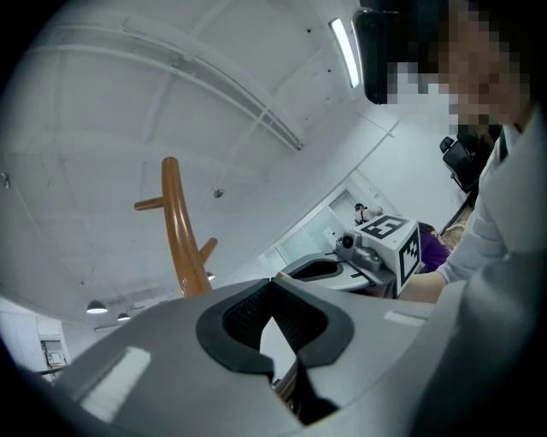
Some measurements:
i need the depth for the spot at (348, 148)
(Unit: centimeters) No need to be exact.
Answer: 228 centimeters
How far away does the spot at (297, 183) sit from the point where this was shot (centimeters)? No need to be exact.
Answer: 291 centimeters
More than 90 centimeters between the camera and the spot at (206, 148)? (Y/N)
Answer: Y
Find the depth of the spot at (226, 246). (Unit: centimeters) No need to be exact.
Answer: 423 centimeters
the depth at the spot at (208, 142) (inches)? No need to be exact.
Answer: 72 inches
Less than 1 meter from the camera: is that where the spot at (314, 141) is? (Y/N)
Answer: N
